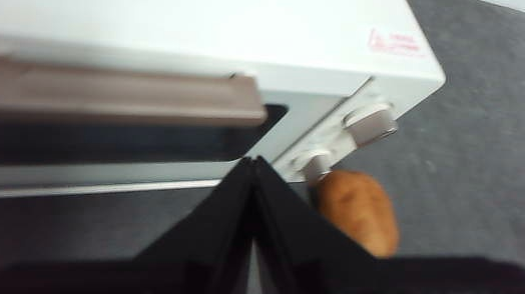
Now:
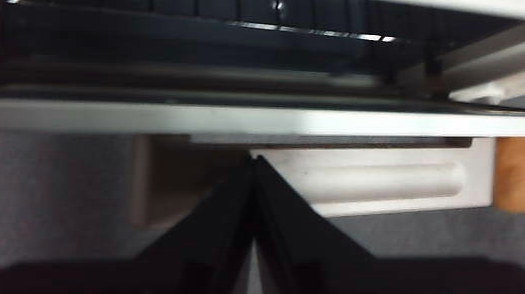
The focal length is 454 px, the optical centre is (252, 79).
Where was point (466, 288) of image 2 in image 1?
on the gripper
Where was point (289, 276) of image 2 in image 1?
on the gripper
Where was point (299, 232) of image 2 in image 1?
on the gripper
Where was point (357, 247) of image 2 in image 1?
on the gripper
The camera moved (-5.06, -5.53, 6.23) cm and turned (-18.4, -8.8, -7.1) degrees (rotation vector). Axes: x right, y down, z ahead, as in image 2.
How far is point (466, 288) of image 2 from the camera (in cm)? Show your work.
In image 1: it moves with the camera, so can't triangulate
Depth ≈ 5.2 cm
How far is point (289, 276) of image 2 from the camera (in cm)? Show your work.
In image 1: it moves with the camera, so can't triangulate
Depth ≈ 7.5 cm
